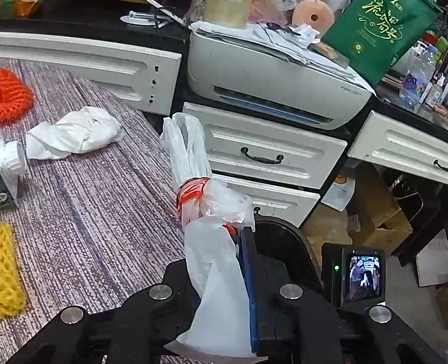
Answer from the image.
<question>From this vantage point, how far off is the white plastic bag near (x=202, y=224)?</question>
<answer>about 10.4 cm</answer>
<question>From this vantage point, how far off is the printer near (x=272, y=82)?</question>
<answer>about 55.7 cm</answer>
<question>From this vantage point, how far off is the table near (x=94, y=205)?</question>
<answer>about 23.4 cm</answer>
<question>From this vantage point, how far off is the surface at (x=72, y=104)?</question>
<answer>about 33.4 cm</answer>
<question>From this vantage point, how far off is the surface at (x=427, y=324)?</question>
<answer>about 102.5 cm</answer>
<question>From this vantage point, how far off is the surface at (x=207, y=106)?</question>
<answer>about 63.8 cm</answer>
